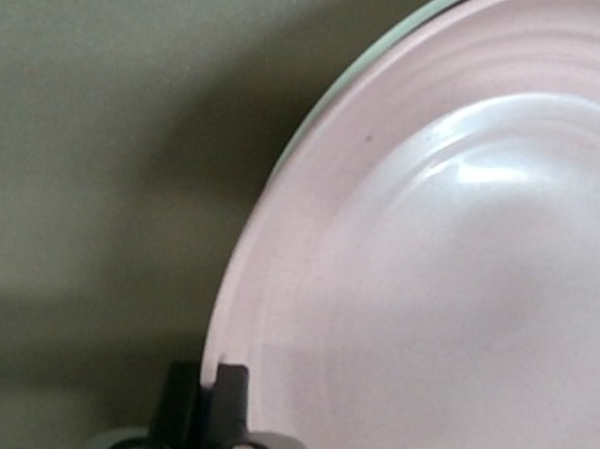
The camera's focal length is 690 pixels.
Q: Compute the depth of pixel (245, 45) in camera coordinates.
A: 0.163 metres
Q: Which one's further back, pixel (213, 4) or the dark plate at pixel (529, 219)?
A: This photo doesn't show any dark plate.
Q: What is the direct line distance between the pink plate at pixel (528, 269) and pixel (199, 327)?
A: 0.091 metres
